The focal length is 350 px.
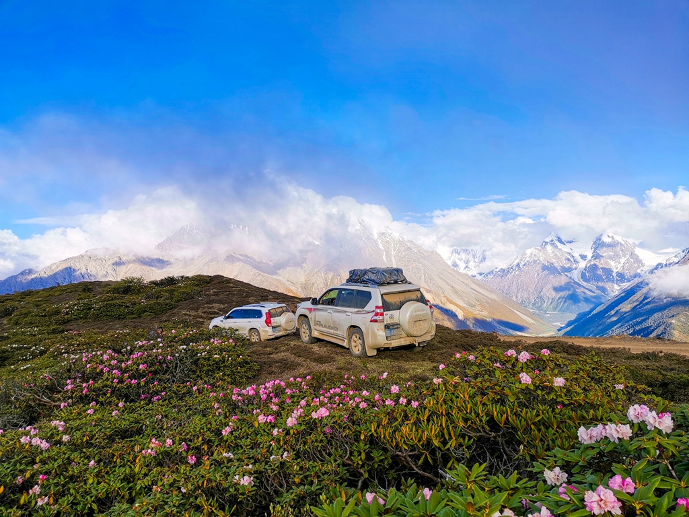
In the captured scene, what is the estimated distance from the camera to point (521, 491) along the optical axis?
6.21 feet

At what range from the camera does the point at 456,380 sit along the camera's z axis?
3.98 m

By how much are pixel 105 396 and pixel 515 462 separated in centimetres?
754

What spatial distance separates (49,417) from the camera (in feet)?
21.2

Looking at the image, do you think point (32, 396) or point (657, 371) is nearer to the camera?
point (32, 396)

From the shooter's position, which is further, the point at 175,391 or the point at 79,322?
the point at 79,322

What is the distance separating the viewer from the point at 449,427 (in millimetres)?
3234

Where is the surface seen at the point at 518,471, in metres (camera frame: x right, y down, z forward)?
(1.58, 1.94, 3.15)

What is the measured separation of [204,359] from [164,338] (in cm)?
246

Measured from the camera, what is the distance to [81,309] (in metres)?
22.5

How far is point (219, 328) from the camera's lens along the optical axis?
1247 centimetres

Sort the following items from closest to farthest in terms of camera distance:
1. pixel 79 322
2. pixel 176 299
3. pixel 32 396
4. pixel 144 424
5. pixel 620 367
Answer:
pixel 620 367
pixel 144 424
pixel 32 396
pixel 79 322
pixel 176 299

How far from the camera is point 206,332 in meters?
11.6

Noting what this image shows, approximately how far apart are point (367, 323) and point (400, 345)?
3.98 ft

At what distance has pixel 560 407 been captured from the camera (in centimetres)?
319

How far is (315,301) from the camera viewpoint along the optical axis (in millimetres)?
13227

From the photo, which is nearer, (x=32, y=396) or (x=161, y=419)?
(x=161, y=419)

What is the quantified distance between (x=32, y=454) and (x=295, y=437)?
3.23m

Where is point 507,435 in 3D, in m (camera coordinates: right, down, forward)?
(1.58, 1.71, 3.35)

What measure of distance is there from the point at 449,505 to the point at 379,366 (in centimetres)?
829

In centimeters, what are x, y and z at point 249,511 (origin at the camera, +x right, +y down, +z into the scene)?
(-82, 220, 300)

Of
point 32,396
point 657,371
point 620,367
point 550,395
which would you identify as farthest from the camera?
point 657,371

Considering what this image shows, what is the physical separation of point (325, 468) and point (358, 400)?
1390 mm
